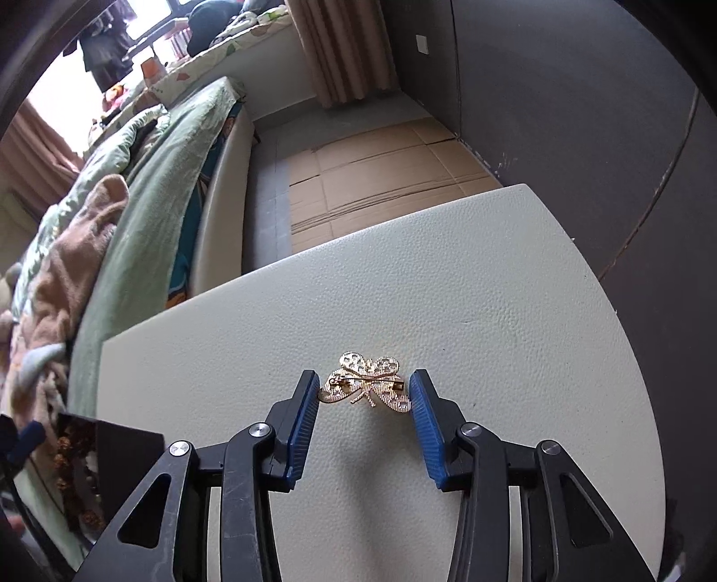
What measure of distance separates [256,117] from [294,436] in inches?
65.47

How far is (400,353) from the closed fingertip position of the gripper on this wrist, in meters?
0.03

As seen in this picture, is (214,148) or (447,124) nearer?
(214,148)

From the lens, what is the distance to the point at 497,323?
13.4 centimetres

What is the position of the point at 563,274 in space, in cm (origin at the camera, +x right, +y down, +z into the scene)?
(12.0, -2.0, 13.2)

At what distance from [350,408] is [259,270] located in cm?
11.7

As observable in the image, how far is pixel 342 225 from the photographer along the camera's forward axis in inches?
31.13

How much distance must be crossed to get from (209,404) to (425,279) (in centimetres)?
15.7

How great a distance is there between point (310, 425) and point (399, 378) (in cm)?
5.2

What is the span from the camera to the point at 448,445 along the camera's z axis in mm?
72

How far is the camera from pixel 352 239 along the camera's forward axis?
0.590ft

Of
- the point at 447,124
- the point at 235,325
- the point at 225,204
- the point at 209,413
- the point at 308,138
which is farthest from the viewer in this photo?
the point at 308,138

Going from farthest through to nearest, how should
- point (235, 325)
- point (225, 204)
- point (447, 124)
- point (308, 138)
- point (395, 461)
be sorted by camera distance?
point (308, 138) → point (447, 124) → point (225, 204) → point (235, 325) → point (395, 461)

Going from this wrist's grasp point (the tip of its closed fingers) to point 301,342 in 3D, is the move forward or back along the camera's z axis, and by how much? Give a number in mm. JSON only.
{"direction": "forward", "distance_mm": 27}

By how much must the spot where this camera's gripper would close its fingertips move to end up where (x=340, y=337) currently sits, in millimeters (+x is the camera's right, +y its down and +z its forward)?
(-13, -20, 23)

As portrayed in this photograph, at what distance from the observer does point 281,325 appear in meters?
0.17

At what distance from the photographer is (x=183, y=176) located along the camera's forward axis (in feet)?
1.55

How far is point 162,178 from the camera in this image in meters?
0.40

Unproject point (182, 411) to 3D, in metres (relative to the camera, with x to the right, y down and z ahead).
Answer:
(-0.126, 0.072, 0.153)

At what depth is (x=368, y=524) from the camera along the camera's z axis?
105 millimetres

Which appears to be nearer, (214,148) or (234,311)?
(234,311)

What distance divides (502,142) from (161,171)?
0.86 meters

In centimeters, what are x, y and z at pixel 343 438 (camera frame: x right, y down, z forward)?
(-0.9, 6.6, 12.8)

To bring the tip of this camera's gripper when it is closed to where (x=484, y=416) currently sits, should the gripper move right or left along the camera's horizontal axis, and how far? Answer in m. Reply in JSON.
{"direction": "right", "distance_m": 0.057}

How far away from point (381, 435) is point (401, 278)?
0.09m

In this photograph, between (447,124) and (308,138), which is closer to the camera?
(447,124)

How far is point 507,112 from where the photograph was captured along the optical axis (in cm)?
51.3
